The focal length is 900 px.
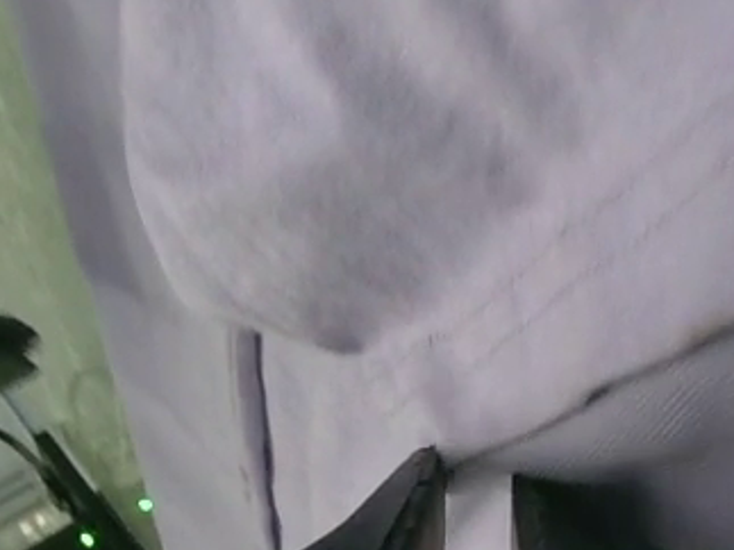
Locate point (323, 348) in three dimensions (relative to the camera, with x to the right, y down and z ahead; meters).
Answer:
(-0.008, 0.014, 0.169)

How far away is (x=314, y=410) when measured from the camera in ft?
0.65

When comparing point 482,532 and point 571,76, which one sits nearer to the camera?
point 571,76

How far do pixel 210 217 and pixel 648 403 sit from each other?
3.45 inches

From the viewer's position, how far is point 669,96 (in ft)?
0.29

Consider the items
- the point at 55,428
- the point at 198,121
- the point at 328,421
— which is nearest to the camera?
the point at 198,121

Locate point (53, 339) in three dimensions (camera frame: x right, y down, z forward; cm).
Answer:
(-15.4, 3.3, 47.1)

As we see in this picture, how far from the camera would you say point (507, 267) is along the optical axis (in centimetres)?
12.0

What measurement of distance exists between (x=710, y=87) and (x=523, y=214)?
33 mm

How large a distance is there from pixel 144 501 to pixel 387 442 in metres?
0.36

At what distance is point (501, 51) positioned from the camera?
4.04 inches

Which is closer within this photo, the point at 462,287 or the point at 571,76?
the point at 571,76

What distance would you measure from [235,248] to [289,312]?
0.57 inches

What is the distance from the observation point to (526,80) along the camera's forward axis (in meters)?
0.10

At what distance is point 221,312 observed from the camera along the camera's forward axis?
0.19 metres

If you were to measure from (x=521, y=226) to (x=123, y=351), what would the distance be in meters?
0.23

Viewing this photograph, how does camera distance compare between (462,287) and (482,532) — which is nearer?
(462,287)

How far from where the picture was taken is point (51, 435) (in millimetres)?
666

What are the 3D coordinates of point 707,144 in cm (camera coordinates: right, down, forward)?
(3.4, -1.3, 8.7)

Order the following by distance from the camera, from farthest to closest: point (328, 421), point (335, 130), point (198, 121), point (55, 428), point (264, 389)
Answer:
point (55, 428)
point (264, 389)
point (328, 421)
point (198, 121)
point (335, 130)

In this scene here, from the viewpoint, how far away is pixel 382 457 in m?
0.17

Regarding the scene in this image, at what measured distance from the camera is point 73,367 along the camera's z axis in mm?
459

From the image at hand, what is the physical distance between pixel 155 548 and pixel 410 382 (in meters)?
0.43
